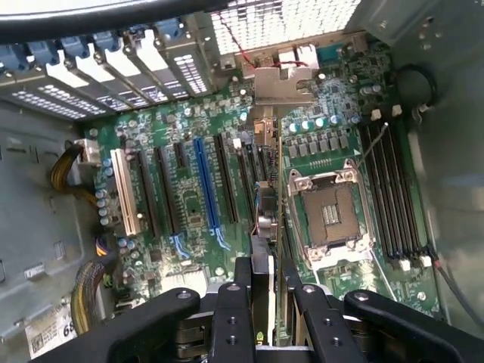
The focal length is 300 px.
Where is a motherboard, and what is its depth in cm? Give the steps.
Location: (184, 174)
Edges: (103, 233), (414, 177)
Span in the image = √((414 − 103)² + (233 − 177)²) = 316 px
Real span ≈ 32.0 cm
Depth = focal length × real span ÷ span in the image = 300 × 32.0 ÷ 316 = 30.4 cm
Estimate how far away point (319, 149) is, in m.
0.30
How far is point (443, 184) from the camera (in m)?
0.26
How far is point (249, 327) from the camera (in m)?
0.08
